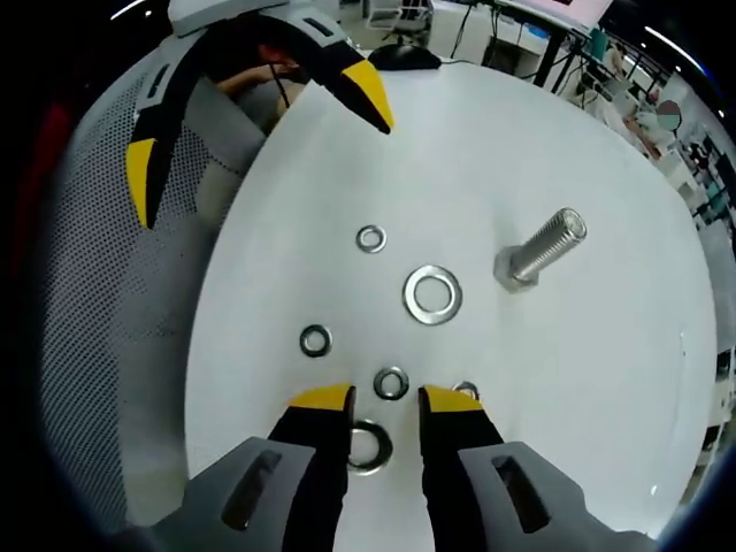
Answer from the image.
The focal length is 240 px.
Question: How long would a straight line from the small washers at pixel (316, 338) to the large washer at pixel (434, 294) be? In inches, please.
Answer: 2.9 in

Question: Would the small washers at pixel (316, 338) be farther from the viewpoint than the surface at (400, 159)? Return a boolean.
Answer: false

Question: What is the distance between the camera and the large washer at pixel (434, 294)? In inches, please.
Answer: 5.6 in

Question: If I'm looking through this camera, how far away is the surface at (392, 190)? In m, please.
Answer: 0.168 m

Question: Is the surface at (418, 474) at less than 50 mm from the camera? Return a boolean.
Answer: false

